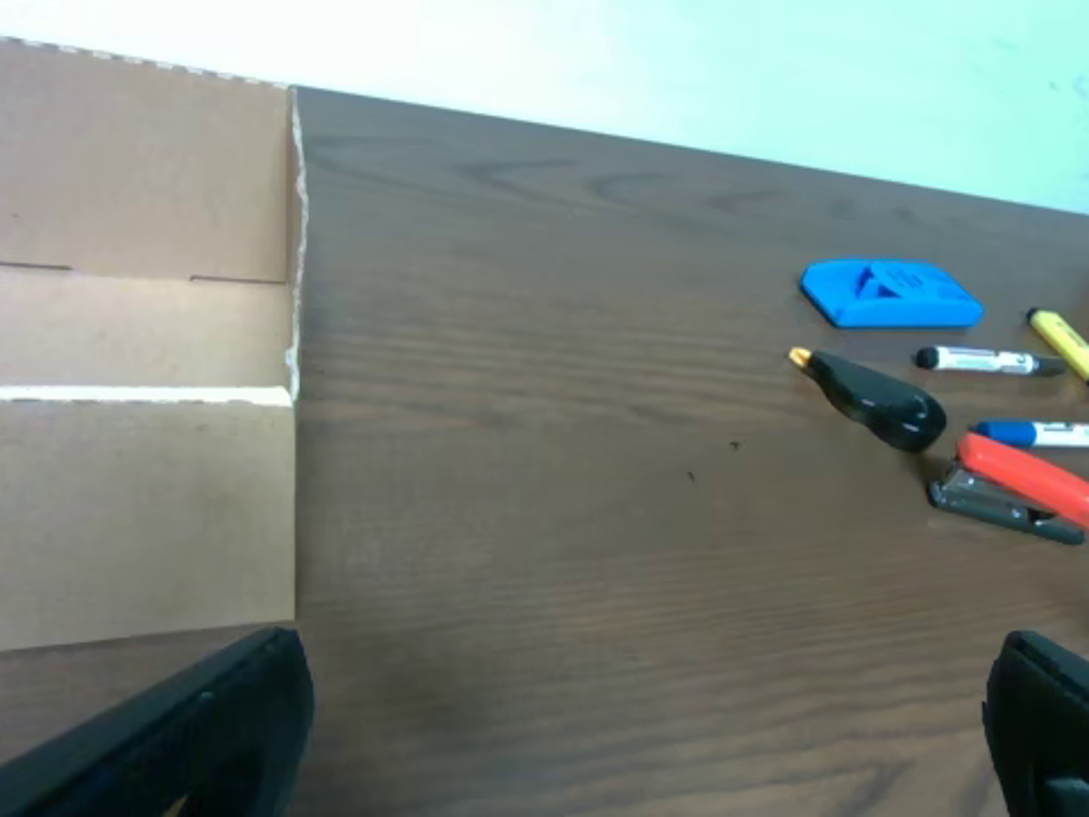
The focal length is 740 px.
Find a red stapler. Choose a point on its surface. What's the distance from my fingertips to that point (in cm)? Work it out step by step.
Where the fingertips would meet: pixel (634, 671), depth ≈ 9.5 cm
Red stapler: pixel (1003, 486), depth ≈ 37.8 cm
Forward = object depth - fingertip depth = 37.8 - 9.5 = 28.3 cm
Right of the fingertips ≈ 18.7 cm
Down from the fingertips ≈ 0.6 cm
Distance = sqrt(forward^2 + right^2 + down^2) = sqrt(28.3^2 + 18.7^2 + 0.6^2) = 33.9 cm
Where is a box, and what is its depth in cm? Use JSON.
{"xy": [110, 182], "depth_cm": 30.1}
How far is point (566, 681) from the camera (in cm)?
25.4
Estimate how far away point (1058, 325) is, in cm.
59.2
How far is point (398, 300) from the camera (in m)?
0.380
